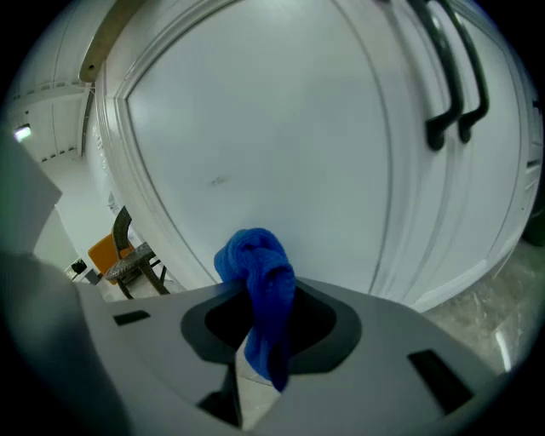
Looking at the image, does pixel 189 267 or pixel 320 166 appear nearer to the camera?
pixel 320 166

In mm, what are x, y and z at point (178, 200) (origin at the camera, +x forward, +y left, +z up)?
(93, 79, 13)

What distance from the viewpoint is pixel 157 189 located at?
0.091 m

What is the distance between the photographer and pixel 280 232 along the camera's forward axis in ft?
0.294

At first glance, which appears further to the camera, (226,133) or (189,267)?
(189,267)

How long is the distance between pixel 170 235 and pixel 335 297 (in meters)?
0.161

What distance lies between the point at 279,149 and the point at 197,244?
0.114 metres

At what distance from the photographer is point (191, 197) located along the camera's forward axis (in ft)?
0.292

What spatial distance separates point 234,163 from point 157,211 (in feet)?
0.340

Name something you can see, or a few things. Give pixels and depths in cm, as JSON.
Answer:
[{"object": "white cabinet door", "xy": [272, 129], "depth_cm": 5.8}, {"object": "blue cloth", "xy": [255, 264], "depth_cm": 8.1}]

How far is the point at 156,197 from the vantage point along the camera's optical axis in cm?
9.6

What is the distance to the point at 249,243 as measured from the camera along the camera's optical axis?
0.088 m

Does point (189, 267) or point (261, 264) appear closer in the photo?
point (261, 264)

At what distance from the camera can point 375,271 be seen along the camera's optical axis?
9.2 cm

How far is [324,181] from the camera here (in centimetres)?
6.7

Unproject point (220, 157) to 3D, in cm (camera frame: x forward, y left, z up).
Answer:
(7.0, 3.1, 3.6)

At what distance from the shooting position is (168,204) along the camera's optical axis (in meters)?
0.098

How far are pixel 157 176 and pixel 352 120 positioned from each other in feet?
0.464
